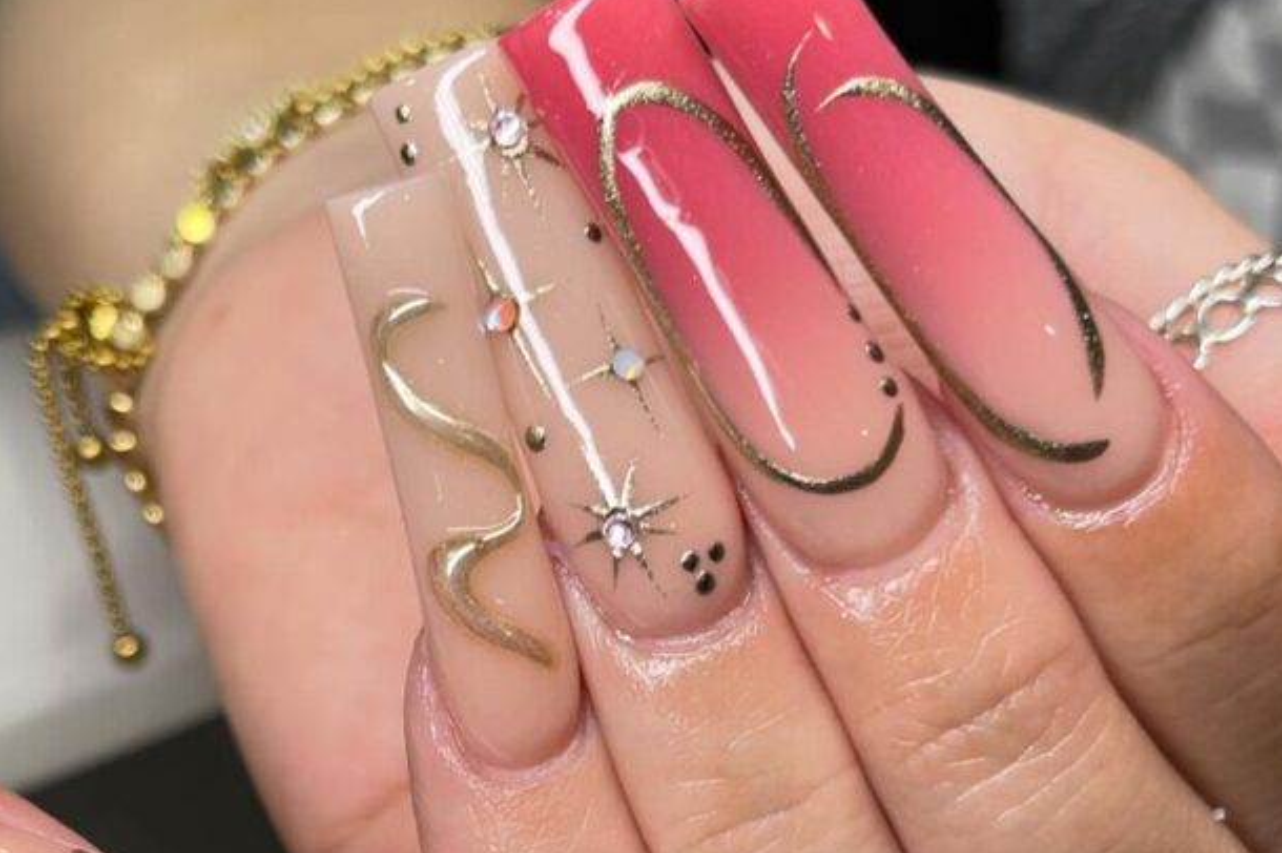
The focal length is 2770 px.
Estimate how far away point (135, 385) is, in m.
0.268
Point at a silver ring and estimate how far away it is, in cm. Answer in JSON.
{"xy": [1241, 301], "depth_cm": 22.8}
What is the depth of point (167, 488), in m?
0.265
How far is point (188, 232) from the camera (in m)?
0.267
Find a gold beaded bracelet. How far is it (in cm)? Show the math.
Location: (133, 318)
Edges: (64, 490), (452, 30)
Apparent size = √((452 - 64)² + (490 - 30)²) = 602 px
Actual size ≈ 5.7 cm
Distance = focal length · actual size / apparent size = 2770 · 5.7 / 602 = 26.2 cm
